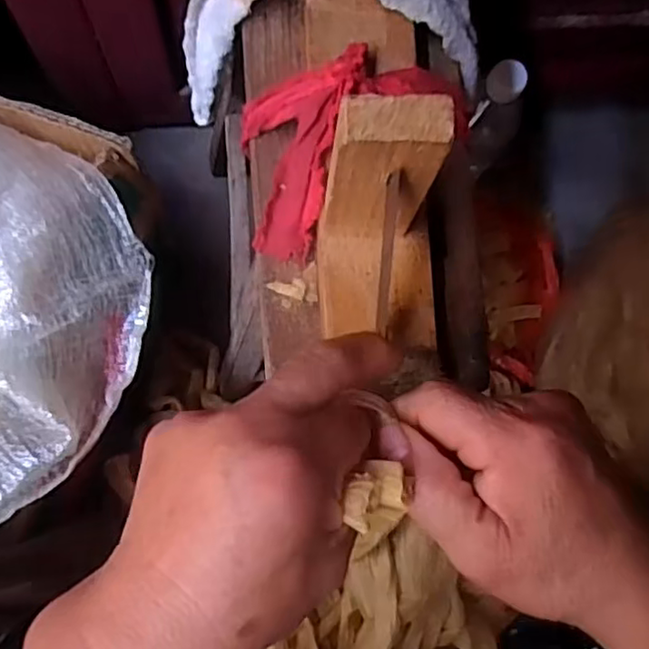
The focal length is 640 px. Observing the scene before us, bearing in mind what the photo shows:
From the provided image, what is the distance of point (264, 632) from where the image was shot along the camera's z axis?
0.622 feet

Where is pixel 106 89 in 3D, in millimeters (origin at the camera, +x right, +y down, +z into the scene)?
(-209, -222, 638)

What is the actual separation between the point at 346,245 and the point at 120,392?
18.4 centimetres

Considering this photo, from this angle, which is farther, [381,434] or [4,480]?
[4,480]

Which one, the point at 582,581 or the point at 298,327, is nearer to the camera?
the point at 582,581

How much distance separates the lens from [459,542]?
0.213 m

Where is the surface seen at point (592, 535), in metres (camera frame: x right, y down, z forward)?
(0.091, 0.072, 0.211)

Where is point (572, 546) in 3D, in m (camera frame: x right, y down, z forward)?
(0.084, 0.076, 0.210)

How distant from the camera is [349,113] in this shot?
0.828 ft

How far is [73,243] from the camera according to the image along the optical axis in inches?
16.49

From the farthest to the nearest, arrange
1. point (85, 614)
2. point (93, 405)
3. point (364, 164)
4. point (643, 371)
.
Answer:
1. point (643, 371)
2. point (93, 405)
3. point (364, 164)
4. point (85, 614)

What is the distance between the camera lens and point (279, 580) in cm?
18.7

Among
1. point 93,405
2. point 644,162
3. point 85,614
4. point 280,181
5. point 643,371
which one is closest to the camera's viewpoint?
point 85,614

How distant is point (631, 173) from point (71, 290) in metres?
0.666

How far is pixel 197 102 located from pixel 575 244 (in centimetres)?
47.9

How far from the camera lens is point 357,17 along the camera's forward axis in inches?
14.45

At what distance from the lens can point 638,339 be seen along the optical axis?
51.1cm

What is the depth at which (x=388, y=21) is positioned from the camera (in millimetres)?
368

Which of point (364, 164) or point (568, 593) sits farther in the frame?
point (364, 164)

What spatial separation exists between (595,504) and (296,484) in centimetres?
10.6

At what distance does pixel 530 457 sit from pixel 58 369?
292 mm

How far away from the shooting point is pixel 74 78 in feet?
2.031

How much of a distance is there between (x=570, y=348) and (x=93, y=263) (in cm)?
43.3
